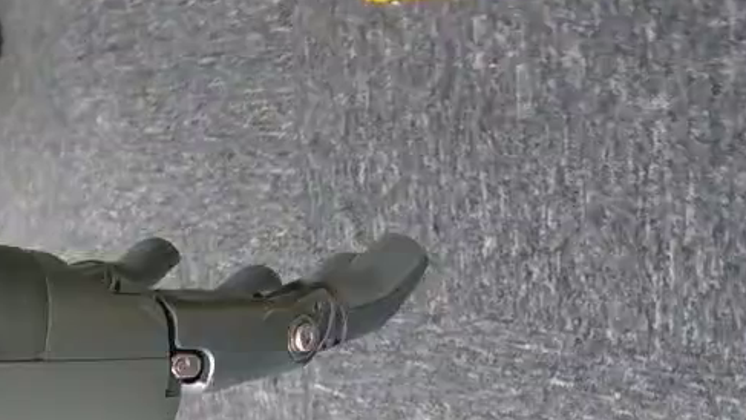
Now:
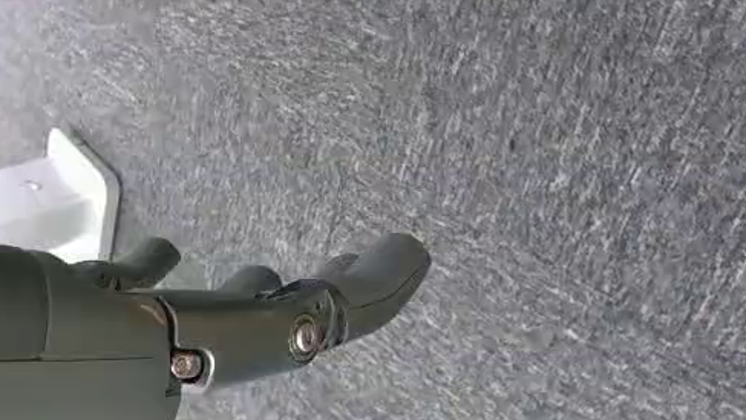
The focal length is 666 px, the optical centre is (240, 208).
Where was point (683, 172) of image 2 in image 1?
[586, 200]
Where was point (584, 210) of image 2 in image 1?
[520, 263]
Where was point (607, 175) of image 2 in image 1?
[526, 225]
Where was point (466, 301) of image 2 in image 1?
[452, 387]
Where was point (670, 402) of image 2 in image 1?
[673, 414]
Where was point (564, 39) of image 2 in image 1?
[442, 124]
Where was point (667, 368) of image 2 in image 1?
[654, 382]
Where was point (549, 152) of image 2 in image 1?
[469, 223]
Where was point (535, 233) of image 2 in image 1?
[487, 300]
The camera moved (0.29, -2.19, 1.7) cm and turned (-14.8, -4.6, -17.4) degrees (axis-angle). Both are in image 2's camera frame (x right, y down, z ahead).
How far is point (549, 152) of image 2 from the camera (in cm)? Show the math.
Same point in image 1: (469, 223)
Lens distortion: small
Corrected for the turn = (469, 223) rotated by (14.8, 4.6, 17.4) degrees = (545, 129)
Disparity in y = 129 - 152 = -23 px
Pixels from centre = 129 - 208 = -79 px
Depth = (focal length * move down - pixels from centre * move ahead) / disparity = (666 * (-2.19) - (-79) * 1.7) / (-23) = (-1458.54 - (-134.3)) / (-23) = -1324.24 / (-23) = 57.6 cm
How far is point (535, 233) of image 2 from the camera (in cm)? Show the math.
Same point in image 1: (487, 300)
Lens distortion: small
Corrected for the turn = (487, 300) rotated by (14.8, 4.6, 17.4) degrees = (531, 209)
Disparity in y = 209 - 233 = -24 px
Pixels from centre = 209 - 208 = 1 px
Depth = (focal length * move down - pixels from centre * move ahead) / disparity = (666 * (-2.19) - 1 * 1.7) / (-24) = (-1458.54 - 1.7) / (-24) = -1460.24 / (-24) = 60.8 cm
